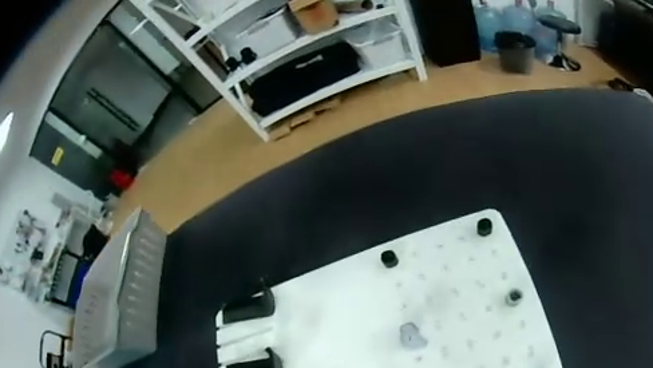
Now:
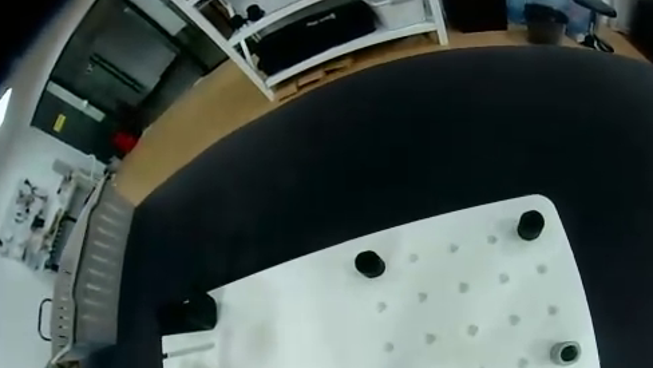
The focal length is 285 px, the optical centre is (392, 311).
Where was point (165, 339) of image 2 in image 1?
[221, 331]
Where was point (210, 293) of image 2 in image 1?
[272, 289]
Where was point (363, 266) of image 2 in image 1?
[385, 261]
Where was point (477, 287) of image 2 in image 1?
[454, 266]
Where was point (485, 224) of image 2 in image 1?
[456, 229]
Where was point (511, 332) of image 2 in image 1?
[479, 290]
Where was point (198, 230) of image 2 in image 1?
[246, 250]
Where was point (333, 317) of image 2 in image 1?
[366, 295]
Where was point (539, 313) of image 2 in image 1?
[495, 277]
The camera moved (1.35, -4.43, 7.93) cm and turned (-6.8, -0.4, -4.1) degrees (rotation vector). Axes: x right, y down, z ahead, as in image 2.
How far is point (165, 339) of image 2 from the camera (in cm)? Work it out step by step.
In image 1: (221, 331)
Lens distortion: too large to triangulate
Estimated depth ≈ 18.5 cm
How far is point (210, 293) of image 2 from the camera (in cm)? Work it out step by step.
In image 1: (272, 289)
Lens distortion: too large to triangulate
Estimated depth ≈ 17.5 cm
